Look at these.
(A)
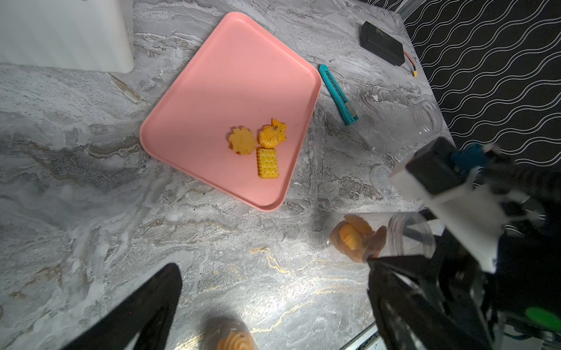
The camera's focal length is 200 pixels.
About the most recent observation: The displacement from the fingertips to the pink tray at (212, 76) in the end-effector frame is 0.105 m to the left, 0.065 m up and 0.290 m forward.
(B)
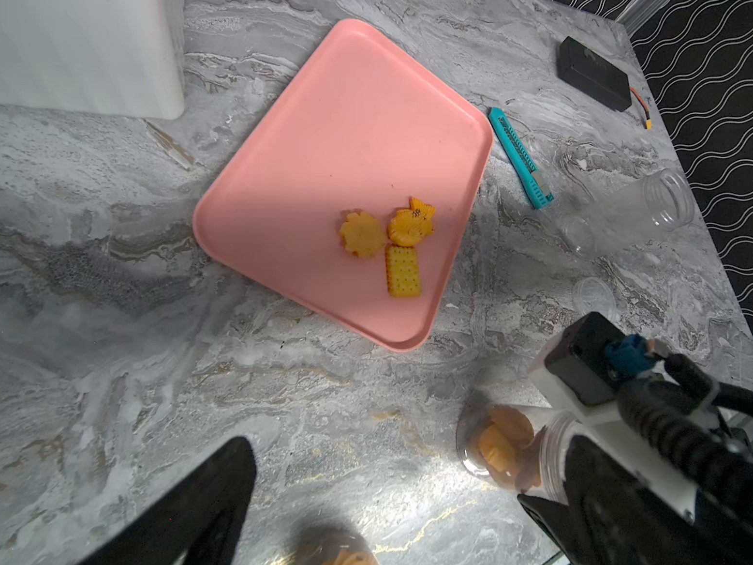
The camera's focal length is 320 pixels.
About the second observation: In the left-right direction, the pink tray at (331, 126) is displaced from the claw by 0.082 m to the left.
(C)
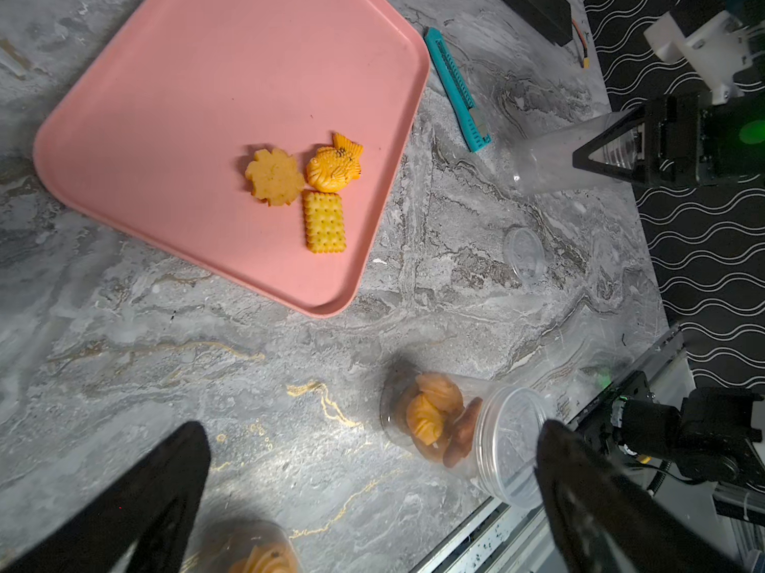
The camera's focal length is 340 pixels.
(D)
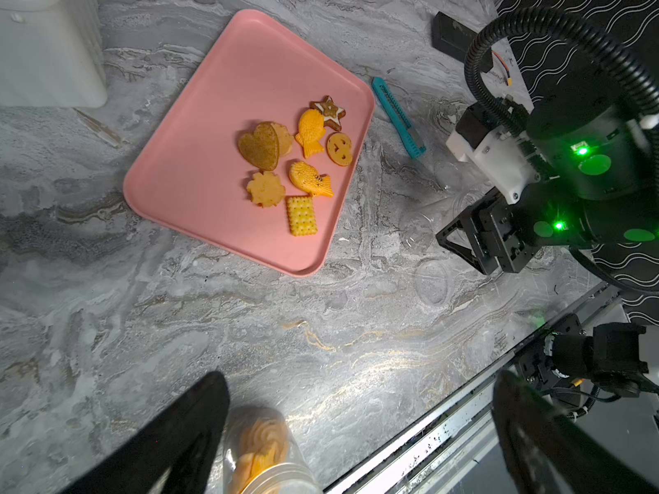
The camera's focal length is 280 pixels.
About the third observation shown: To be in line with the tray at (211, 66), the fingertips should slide 0.122 m to the left.
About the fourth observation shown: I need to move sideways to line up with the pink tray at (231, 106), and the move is 0.165 m to the left.
